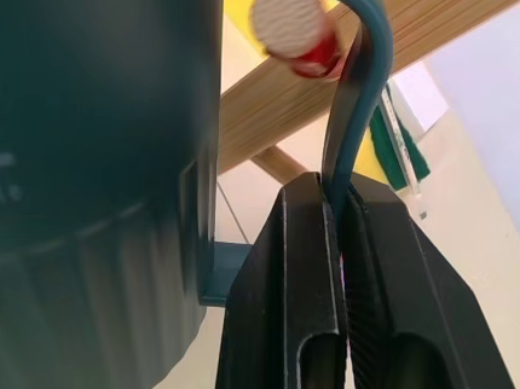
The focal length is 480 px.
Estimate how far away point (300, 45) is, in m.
0.072
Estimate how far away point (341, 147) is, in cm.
8.1
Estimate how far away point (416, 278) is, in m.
0.064
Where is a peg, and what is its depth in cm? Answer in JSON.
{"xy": [288, 21], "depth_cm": 6.9}
